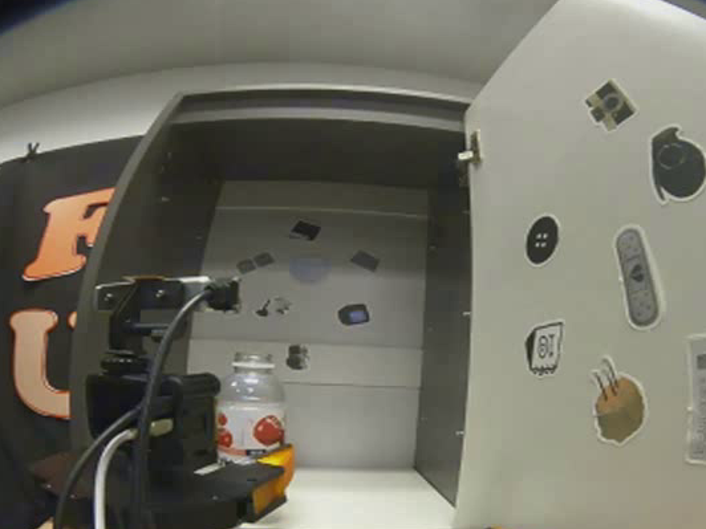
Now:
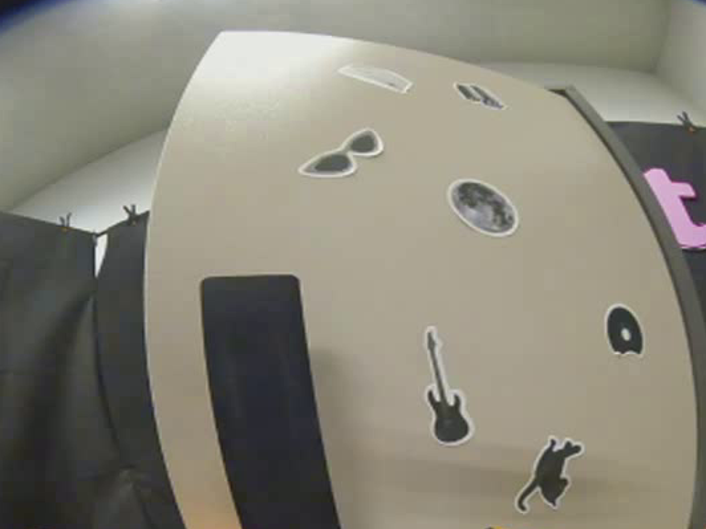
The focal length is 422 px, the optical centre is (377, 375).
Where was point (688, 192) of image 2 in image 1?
hidden
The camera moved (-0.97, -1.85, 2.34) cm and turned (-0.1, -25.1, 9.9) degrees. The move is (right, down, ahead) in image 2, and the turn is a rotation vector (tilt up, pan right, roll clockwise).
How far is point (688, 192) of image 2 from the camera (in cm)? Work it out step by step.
Match in image 1: hidden, so can't triangulate
Depth ≈ 71.8 cm
